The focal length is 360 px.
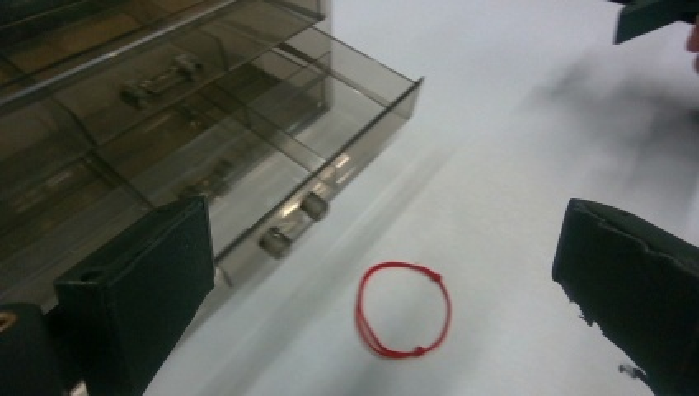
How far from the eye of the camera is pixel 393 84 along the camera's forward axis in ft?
0.70

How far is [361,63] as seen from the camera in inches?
8.79

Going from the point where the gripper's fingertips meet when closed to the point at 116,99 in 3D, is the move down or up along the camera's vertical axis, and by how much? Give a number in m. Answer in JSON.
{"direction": "up", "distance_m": 0.048}

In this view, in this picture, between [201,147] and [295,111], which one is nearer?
[201,147]

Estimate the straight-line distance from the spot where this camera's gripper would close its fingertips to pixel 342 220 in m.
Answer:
0.11

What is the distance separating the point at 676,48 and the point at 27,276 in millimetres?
531

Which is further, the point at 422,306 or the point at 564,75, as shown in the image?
the point at 564,75

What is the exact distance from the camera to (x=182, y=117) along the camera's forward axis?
0.17 m

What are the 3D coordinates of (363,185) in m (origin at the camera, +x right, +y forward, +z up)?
(0.009, 0.235, 0.008)

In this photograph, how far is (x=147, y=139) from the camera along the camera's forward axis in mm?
166

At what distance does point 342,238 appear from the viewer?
211mm

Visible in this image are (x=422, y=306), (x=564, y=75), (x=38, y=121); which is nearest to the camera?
(x=38, y=121)

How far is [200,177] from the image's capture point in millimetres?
204

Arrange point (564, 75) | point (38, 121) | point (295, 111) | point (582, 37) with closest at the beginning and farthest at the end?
point (38, 121) → point (295, 111) → point (564, 75) → point (582, 37)

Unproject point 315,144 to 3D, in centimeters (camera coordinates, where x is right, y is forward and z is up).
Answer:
(-2.4, 25.6, 3.9)

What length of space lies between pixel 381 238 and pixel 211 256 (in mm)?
139

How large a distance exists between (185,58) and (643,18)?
0.29 m

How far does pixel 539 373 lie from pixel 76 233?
0.23 m

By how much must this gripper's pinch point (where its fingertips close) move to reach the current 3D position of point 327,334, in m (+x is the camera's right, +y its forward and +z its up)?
(-0.021, 0.064, -0.060)

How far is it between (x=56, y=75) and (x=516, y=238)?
9.21 inches

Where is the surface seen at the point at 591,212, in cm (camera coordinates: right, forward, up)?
(5.1, 7.6, -0.3)

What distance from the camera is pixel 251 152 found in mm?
230

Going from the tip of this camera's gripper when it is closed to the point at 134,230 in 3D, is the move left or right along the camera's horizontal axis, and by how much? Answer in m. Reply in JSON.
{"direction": "left", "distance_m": 0.052}

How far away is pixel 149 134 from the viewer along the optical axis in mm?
166

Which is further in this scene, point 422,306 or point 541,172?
point 541,172

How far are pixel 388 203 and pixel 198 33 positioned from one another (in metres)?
0.14

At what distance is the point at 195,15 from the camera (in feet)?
0.51
